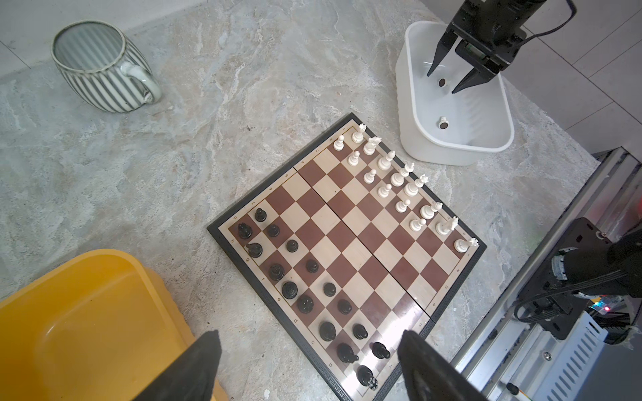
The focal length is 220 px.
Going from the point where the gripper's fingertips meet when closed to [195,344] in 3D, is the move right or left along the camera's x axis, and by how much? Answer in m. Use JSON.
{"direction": "left", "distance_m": 0.041}

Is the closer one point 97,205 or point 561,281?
point 97,205

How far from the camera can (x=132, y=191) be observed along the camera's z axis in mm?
318

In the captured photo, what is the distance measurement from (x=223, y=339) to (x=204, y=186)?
0.195 meters

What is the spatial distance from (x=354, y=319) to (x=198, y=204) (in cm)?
25.9

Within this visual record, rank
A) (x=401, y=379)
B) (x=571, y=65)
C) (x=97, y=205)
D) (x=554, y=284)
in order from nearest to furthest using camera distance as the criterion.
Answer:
1. (x=401, y=379)
2. (x=97, y=205)
3. (x=554, y=284)
4. (x=571, y=65)

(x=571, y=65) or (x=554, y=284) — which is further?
(x=571, y=65)

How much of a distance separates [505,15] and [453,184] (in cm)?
21.4

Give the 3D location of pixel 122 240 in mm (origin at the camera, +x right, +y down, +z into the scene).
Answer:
(-247, 33, 297)

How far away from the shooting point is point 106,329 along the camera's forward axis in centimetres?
26.1

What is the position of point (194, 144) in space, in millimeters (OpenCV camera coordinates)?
(-180, -101, 350)

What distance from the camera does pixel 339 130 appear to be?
1.213 feet

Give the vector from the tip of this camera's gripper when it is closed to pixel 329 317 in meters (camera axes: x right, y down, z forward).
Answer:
(0.025, 0.071, 0.187)

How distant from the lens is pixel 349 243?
31.3 cm

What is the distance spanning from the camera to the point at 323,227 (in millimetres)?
315

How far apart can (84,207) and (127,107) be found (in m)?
0.146

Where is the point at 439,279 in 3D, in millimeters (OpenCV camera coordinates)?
(182, 85, 313)

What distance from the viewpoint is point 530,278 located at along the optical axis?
13.47 inches

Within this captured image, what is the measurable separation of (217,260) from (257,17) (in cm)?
45.3

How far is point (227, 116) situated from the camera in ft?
1.223

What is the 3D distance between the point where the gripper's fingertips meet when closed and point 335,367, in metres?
0.210

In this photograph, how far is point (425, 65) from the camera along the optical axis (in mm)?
457

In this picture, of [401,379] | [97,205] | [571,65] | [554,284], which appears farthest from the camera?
[571,65]

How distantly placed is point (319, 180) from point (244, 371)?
0.249 m

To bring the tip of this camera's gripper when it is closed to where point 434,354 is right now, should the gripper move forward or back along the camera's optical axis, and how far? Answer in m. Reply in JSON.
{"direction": "back", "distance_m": 0.017}

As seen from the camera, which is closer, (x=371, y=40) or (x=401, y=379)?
(x=401, y=379)

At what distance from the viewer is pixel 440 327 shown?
0.308 m
